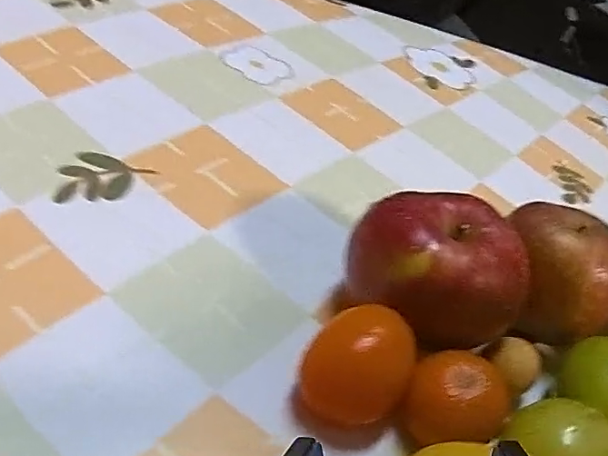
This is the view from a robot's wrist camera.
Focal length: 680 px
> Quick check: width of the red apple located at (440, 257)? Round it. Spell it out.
seven centimetres
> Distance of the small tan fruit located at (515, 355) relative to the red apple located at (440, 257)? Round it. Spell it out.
six centimetres
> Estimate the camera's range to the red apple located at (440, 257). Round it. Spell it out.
twenty-four centimetres
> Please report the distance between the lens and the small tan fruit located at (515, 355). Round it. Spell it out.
twenty-seven centimetres
